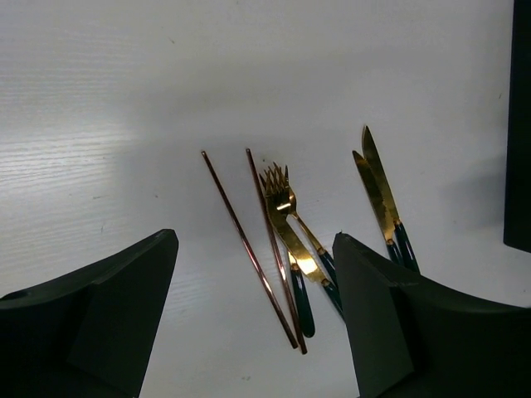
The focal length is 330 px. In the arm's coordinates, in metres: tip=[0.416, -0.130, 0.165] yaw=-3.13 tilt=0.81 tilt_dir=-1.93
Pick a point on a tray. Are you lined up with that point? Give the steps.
Tray: pixel (519, 124)
Going straight down, the gripper lands at: (200, 198)
Gap right in the image ≈ 0.379 m
Gap up in the image ≈ 0.077 m
Image right, in the arm's axes = (cos(yaw), sin(yaw)) = (cos(-3.13), sin(-3.13)) = (-1.000, -0.012)
Image up, in the arm's axes = (-sin(yaw), cos(yaw)) = (0.012, -1.000)
Move = gap right × image right + gap up × image up = 0.379 × (-1.000, -0.012) + 0.077 × (0.012, -1.000) = (-0.378, -0.082) m
New position = tip + move = (0.416, -0.130) + (-0.378, -0.082) = (0.038, -0.212) m
Length of the move = √((-0.378)² + (-0.082)²) = 0.387 m
Lined up (within 0.02 m)? 0.387 ≥ 0.02, so no
